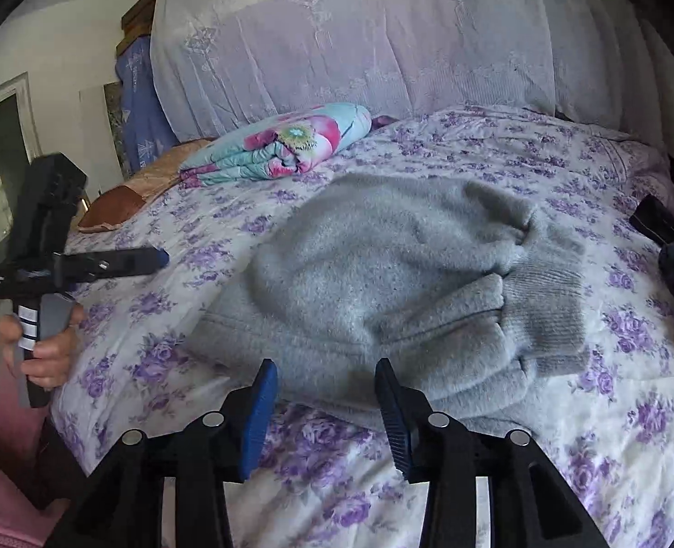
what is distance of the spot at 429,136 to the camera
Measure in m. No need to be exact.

0.67 m

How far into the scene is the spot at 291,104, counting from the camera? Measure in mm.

860 mm

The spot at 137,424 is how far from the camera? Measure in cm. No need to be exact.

15 cm

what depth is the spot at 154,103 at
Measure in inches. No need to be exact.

39 in

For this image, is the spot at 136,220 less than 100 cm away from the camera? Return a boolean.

true

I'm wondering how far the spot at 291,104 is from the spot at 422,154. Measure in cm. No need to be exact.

53 cm

